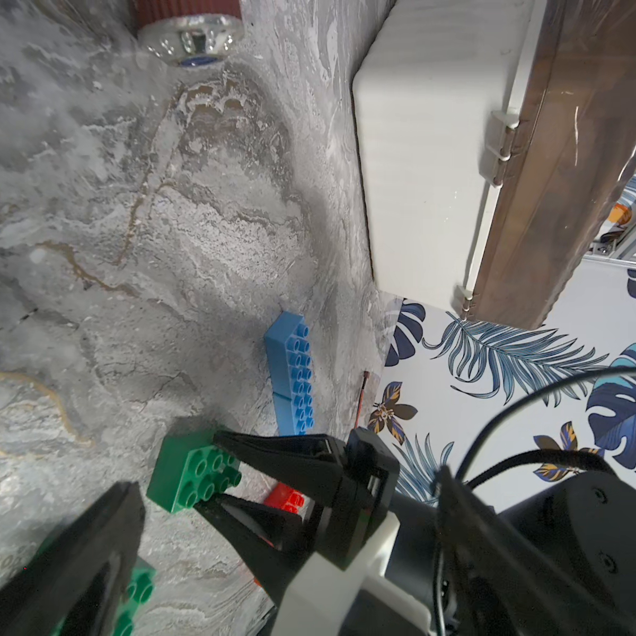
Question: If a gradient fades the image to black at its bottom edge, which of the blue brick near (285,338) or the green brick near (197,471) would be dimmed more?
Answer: the green brick

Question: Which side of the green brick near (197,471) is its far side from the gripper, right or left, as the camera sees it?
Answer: left

